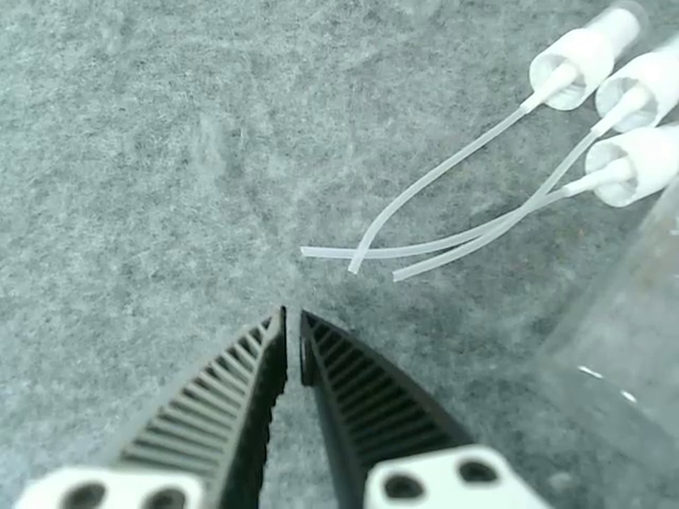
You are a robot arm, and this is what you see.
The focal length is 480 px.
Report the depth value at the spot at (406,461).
The spot at (406,461) sits 7.8 centimetres from the camera.
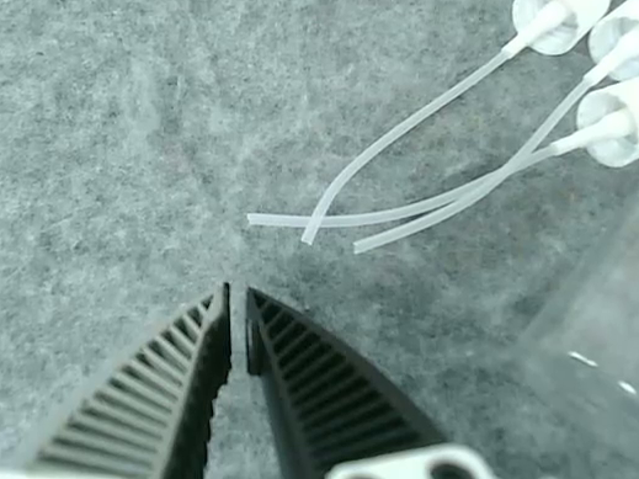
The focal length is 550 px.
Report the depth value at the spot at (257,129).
The spot at (257,129) sits 17.3 centimetres from the camera.
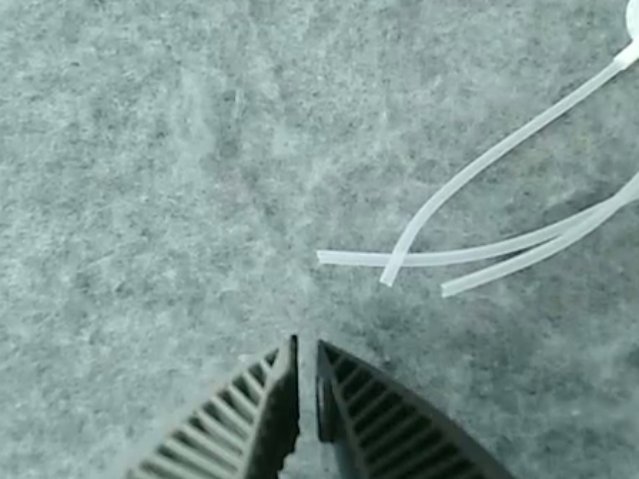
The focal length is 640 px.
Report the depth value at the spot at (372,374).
The spot at (372,374) sits 12.2 centimetres from the camera.
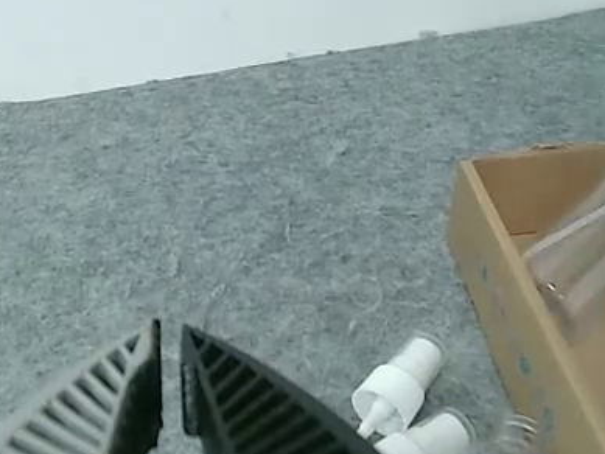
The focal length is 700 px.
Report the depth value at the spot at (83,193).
The spot at (83,193) sits 47.4 centimetres from the camera.
